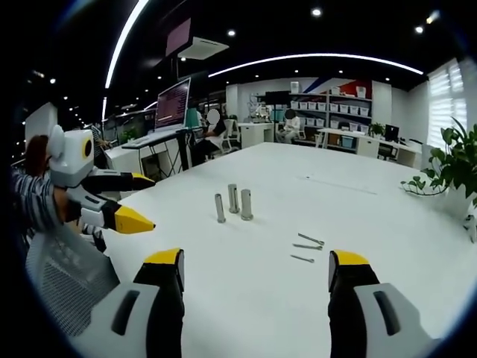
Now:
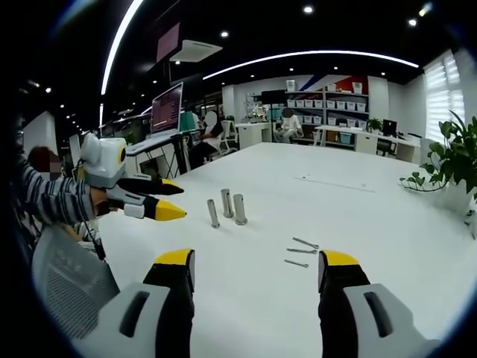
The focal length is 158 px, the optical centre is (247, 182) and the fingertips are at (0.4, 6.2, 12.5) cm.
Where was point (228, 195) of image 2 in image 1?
[235, 190]
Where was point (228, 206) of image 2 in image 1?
[234, 201]
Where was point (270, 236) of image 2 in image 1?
[275, 231]
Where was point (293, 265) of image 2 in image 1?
[299, 260]
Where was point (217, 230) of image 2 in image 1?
[223, 225]
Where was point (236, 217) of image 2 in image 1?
[242, 212]
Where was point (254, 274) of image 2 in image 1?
[260, 269]
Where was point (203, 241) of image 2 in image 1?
[208, 236]
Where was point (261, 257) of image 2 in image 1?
[268, 252]
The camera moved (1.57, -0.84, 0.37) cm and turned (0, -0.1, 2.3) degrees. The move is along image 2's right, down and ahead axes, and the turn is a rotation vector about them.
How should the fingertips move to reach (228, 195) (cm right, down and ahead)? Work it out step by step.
Same point in image 1: (235, 190)
Lens distortion: small
Without the rotation = (235, 190) rotated by (0, 0.1, -2.3) degrees = (236, 190)
Shift in x = 236 - 228 = 8 px, too small to triangulate
Estimated depth: about 34.2 cm
Right of the camera = (x - centre x) * depth / focal length = (228 - 247) * 34.2 / 158 = -4.1 cm
Down from the camera = (y - centre y) * depth / focal length = (195 - 182) * 34.2 / 158 = 2.8 cm
Offset = (right, down, depth) - fingertips = (-4.1, 2.8, 34.2) - (0.4, 6.2, 12.5) = (-4.5, -3.4, 21.7) cm
Between the fingers? no
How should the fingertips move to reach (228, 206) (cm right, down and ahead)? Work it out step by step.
Same point in image 1: (234, 201)
Lens distortion: small
Without the rotation = (234, 201) rotated by (0, 0.1, -2.3) degrees = (235, 201)
Shift in x = 235 - 228 = 7 px, too small to triangulate
Estimated depth: about 35.1 cm
Right of the camera = (x - centre x) * depth / focal length = (228 - 247) * 35.1 / 158 = -4.2 cm
Down from the camera = (y - centre y) * depth / focal length = (206 - 182) * 35.1 / 158 = 5.3 cm
Offset = (right, down, depth) - fingertips = (-4.2, 5.3, 35.1) - (0.4, 6.2, 12.5) = (-4.6, -0.9, 22.6) cm
Between the fingers? no
